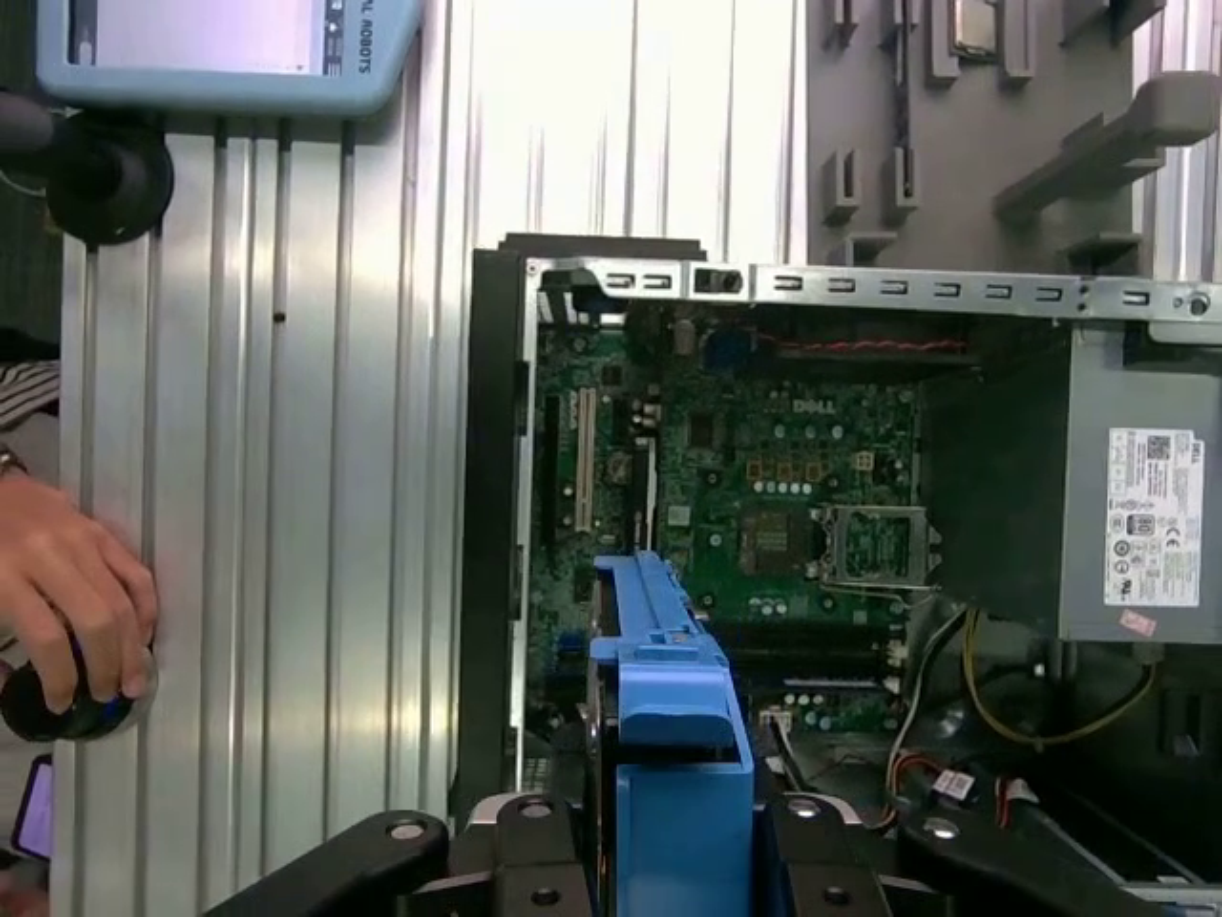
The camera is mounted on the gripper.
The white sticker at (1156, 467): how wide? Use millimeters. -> Approx. 42 mm.
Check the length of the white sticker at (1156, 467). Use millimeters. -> Approx. 76 mm.
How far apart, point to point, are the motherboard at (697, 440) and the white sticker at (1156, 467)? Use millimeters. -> Approx. 231 mm.
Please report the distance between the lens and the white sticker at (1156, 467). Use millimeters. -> Approx. 327 mm.
